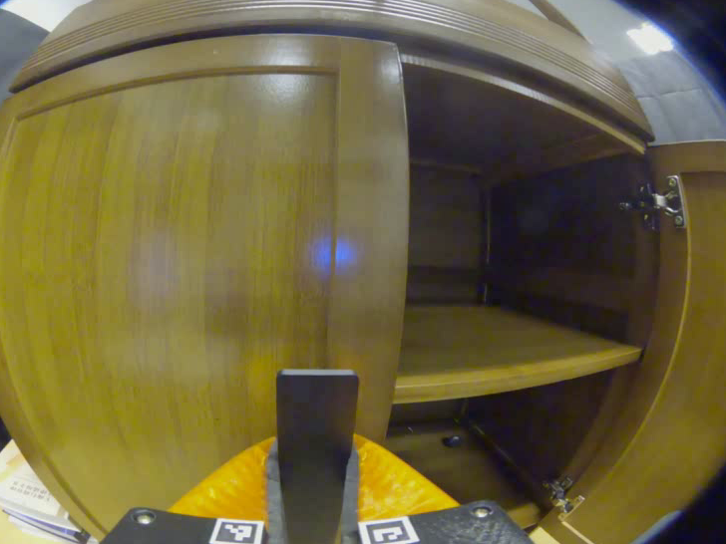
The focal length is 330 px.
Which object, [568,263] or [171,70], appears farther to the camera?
[568,263]

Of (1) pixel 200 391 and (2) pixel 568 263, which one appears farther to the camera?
(2) pixel 568 263

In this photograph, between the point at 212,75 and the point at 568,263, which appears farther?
the point at 568,263

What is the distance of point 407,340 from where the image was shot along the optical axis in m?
0.31

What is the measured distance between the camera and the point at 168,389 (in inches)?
5.50

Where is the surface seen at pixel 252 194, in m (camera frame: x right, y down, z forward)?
(-0.053, -0.044, 0.145)

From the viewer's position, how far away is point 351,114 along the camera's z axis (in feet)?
0.50

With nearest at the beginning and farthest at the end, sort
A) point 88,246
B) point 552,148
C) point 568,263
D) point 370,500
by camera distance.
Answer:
point 370,500 < point 88,246 < point 552,148 < point 568,263

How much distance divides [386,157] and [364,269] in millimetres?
69

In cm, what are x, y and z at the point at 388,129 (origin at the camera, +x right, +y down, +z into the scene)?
(1.7, -8.9, 15.9)

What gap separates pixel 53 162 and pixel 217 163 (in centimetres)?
11.5

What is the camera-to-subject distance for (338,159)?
0.501 feet

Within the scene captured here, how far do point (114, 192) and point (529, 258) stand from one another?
56.5 centimetres

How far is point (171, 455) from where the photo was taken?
0.14 metres

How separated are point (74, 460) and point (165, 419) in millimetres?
118

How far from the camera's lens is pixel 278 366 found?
0.504 ft

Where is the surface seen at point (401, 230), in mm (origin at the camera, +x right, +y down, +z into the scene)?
(20, -24, 164)

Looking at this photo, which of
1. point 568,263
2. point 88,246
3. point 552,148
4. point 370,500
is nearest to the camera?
point 370,500

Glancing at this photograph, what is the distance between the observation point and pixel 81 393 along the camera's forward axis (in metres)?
0.12

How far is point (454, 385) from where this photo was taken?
0.656 feet

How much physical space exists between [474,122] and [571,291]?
0.974 ft

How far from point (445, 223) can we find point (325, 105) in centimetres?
50.6

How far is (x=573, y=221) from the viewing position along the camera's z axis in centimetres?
38.6
